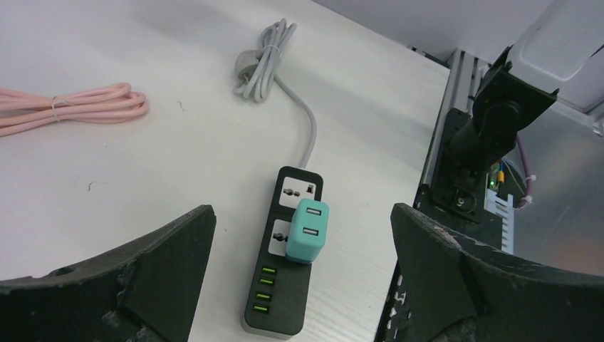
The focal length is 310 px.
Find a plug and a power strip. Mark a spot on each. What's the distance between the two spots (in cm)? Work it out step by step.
Plug: pixel (311, 215), depth ~ 24.7 cm
Power strip: pixel (276, 306), depth ~ 24.8 cm
Offset in the image plane ~ 7.9 cm
Depth offset = 24.8 - 24.7 = 0.1 cm
Total distance = sqrt(offset in the image plane**2 + depth offset**2) = sqrt(7.9**2 + 0.1**2) = 7.9 cm
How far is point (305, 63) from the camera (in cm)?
47.7
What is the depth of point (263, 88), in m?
0.388
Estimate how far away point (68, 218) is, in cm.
27.4
